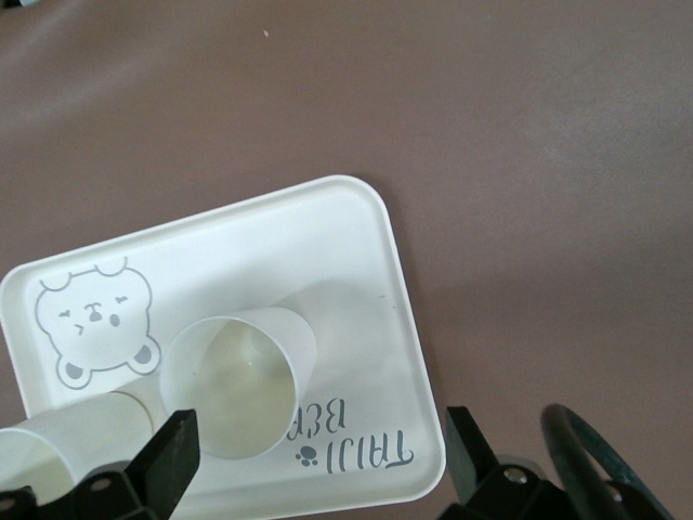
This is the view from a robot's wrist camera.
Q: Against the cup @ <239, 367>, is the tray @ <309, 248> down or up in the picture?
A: up
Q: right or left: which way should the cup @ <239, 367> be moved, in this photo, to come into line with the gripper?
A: right
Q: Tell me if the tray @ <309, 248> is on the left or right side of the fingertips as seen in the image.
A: left
